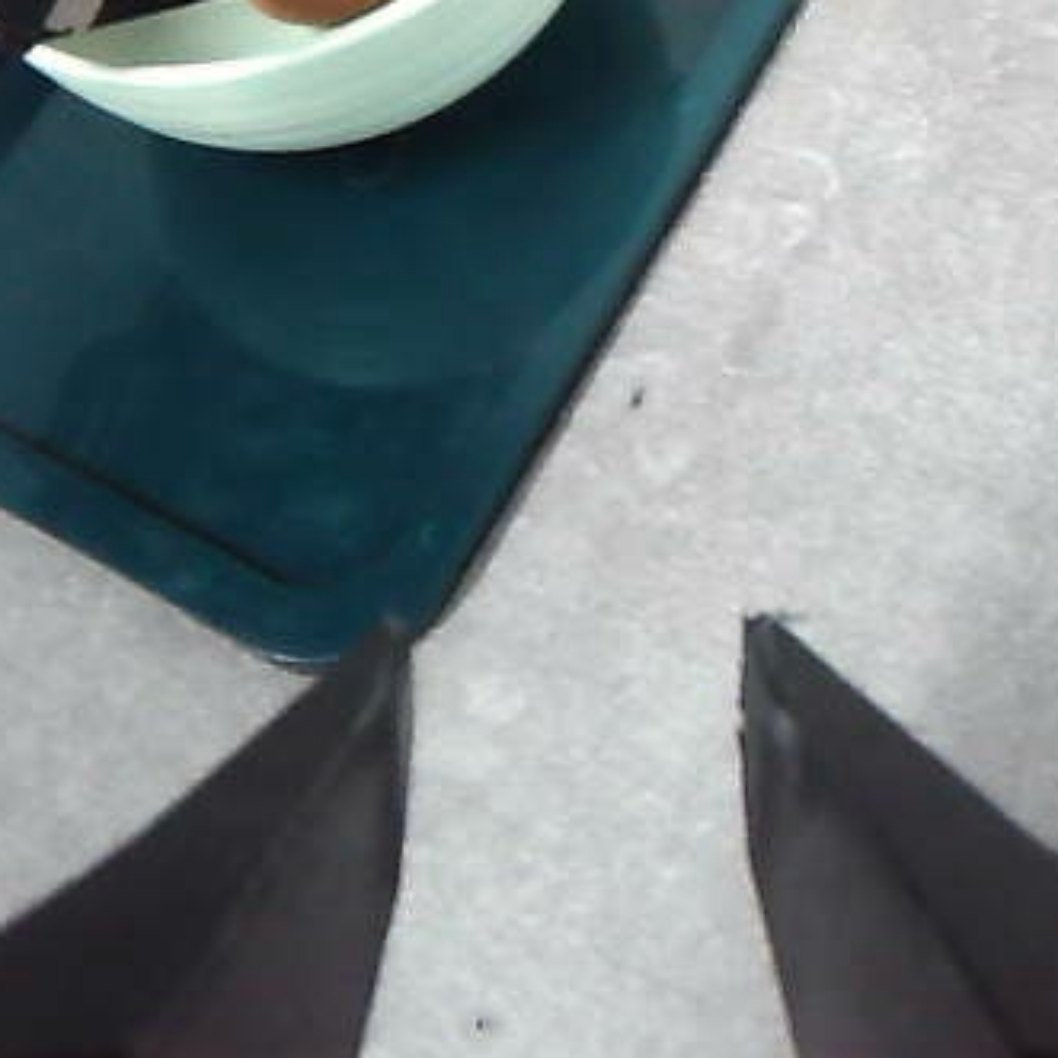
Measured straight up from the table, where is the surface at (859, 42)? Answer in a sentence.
Relative to the table, the height of the surface at (859, 42) is 0.0 in.

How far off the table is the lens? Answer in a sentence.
The camera is 9.6 in above the table.

